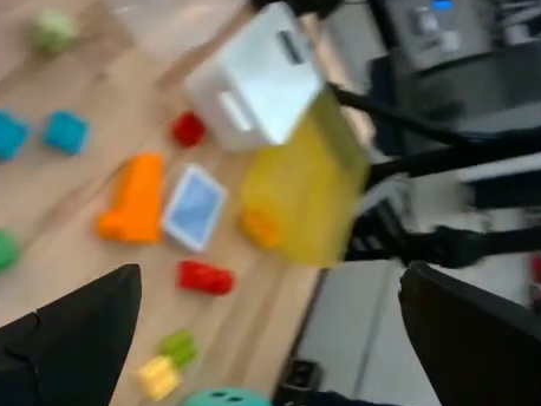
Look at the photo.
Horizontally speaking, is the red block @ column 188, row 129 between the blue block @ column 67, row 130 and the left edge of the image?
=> no
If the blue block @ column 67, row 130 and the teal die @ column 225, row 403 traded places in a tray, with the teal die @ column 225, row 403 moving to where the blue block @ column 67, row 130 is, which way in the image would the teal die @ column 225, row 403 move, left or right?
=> left
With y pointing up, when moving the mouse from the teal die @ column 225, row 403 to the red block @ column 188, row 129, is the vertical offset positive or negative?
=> positive
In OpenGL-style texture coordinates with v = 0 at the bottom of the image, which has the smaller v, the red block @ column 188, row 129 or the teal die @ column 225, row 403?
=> the teal die
